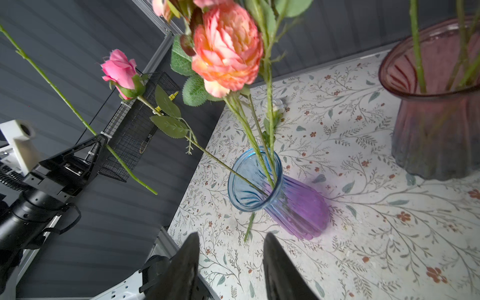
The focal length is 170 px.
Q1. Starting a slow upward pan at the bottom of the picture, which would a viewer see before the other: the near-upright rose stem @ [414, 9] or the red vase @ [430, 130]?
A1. the red vase

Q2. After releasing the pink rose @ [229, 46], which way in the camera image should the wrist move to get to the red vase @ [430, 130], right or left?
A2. right

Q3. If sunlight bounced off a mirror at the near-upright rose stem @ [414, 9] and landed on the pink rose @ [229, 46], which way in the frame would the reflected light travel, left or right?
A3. left

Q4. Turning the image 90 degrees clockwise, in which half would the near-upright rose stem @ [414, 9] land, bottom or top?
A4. bottom

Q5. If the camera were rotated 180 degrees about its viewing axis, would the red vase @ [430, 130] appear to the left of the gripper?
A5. yes

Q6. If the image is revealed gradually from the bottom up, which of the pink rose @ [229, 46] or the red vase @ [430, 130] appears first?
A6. the red vase

